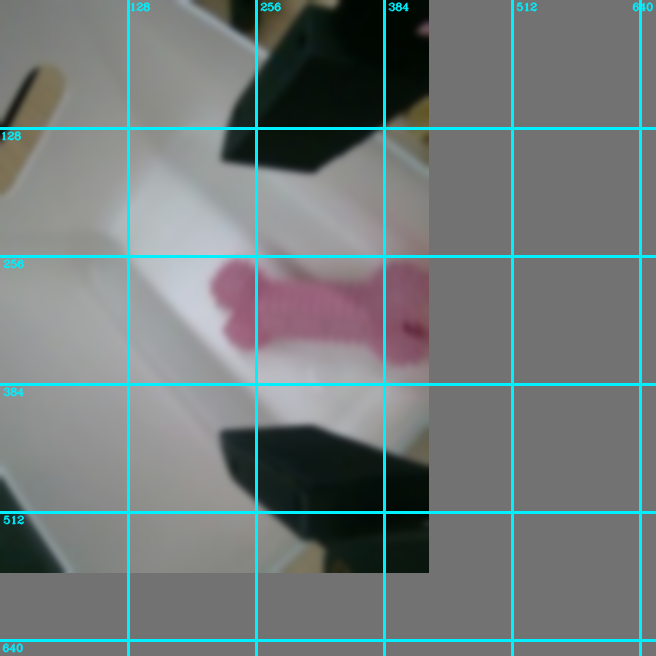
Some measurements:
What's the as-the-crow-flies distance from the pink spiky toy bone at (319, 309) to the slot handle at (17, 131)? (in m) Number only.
0.327

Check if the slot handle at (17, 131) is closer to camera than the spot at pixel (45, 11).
No

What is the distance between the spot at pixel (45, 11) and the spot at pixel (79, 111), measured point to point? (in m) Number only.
0.056

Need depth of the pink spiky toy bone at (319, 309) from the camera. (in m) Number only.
0.255

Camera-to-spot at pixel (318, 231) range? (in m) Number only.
0.283

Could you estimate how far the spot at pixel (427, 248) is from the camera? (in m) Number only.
0.253

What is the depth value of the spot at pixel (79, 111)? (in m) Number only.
0.292

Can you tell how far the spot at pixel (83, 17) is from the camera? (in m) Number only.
0.253

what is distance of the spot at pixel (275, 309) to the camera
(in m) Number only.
0.269

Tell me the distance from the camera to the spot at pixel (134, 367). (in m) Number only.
0.313

